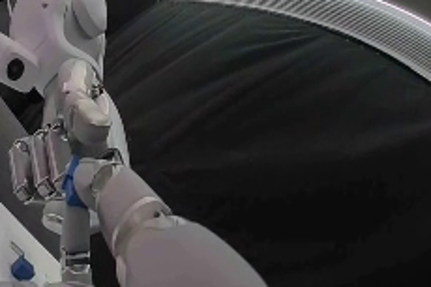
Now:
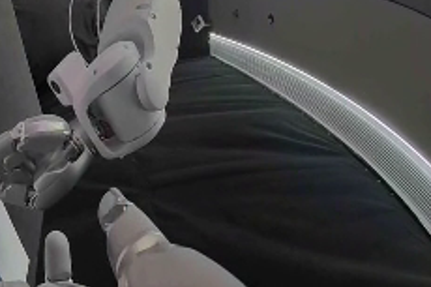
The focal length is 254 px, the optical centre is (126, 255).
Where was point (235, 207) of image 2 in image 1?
[241, 135]
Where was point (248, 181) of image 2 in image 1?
[243, 104]
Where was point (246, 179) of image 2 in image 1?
[240, 103]
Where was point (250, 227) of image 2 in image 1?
[262, 148]
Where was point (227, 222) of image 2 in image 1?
[239, 153]
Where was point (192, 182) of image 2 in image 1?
[192, 131]
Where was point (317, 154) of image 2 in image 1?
[297, 47]
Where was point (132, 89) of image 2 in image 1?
moved
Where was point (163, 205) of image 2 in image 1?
[174, 166]
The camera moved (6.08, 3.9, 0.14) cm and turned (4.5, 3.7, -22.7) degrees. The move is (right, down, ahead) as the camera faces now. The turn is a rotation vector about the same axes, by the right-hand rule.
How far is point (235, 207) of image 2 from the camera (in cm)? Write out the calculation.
Match in image 1: (241, 135)
Lens distortion: too large to triangulate
Depth ≈ 96.4 cm
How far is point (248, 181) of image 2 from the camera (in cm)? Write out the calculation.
Match in image 1: (243, 104)
Lens distortion: too large to triangulate
Depth ≈ 106.0 cm
